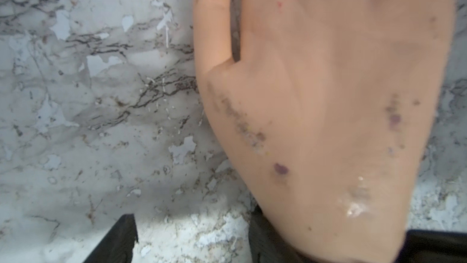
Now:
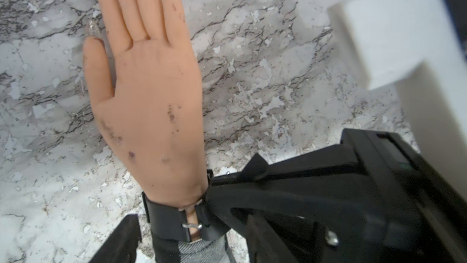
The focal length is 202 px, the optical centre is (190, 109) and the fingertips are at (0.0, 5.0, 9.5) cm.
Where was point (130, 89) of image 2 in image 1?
[290, 52]
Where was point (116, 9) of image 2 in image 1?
out of view
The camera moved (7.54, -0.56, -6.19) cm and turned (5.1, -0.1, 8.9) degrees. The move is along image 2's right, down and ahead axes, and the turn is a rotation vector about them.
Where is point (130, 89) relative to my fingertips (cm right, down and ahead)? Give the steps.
In image 1: (290, 52)
Lens distortion: small
Corrected for the turn = (290, 52) rotated by (-5.1, 0.1, -8.9) degrees = (280, 57)
Disparity in x = 280 − 130 = 150 px
Pixels from centre = 280 − 190 = 90 px
Depth = (focal length × move right − pixels from centre × move ahead) / disparity = (202 × 7.54 − 90 × (-6.19)) / 150 = (1523.08 − (-557.1)) / 150 = 2080.18 / 150 = 13.9 cm
Right of the camera = (x − centre x) × depth / focal length = (130 − 190) × 13.9 / 202 = -4.1 cm
Down from the camera = (y − centre y) × depth / focal length = (89 − 109) × 13.9 / 202 = -1.4 cm
Offset = (right, down, depth) − fingertips = (-4.1, -1.4, 13.9) − (0.0, 5.0, 9.5) = (-4.1, -6.4, 4.4) cm
Between the fingers? no
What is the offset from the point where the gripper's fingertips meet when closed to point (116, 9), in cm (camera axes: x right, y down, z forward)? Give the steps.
In image 1: out of view, so can't triangulate
Depth ≈ 15.4 cm
Right of the camera ≈ -5.7 cm
Down from the camera ≈ -7.1 cm
Offset = (right, down, depth) − fingertips = (-5.7, -7.1, 15.4) − (0.0, 5.0, 9.5) = (-5.7, -12.1, 5.9) cm
Between the fingers? no
